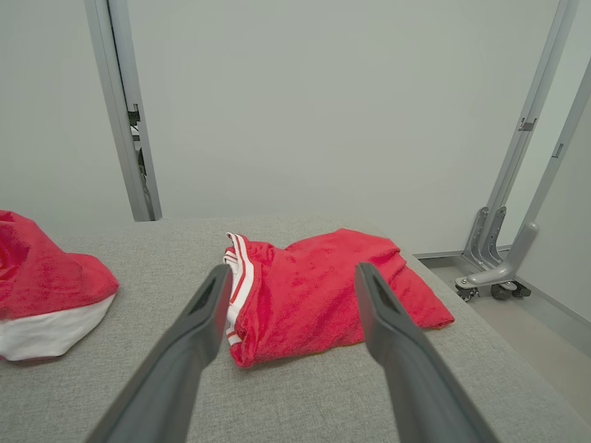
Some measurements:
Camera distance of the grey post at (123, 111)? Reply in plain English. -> Looking through the camera, the grey post at (123, 111) is about 66.4 centimetres away.
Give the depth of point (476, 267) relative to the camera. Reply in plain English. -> The camera is separated from point (476, 267) by 100.2 centimetres.
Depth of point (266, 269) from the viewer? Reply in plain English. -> The photo places point (266, 269) at a depth of 29.5 centimetres.
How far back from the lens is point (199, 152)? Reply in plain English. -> In camera coordinates, point (199, 152) has a depth of 73.0 centimetres.
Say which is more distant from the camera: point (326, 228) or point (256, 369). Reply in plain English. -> Checking point (326, 228) against point (256, 369), the farther from the camera turns out to be point (326, 228).
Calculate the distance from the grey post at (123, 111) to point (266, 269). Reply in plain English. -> The grey post at (123, 111) and point (266, 269) are 58.0 centimetres apart.
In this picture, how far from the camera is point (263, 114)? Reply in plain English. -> Point (263, 114) is at a depth of 73.3 centimetres.
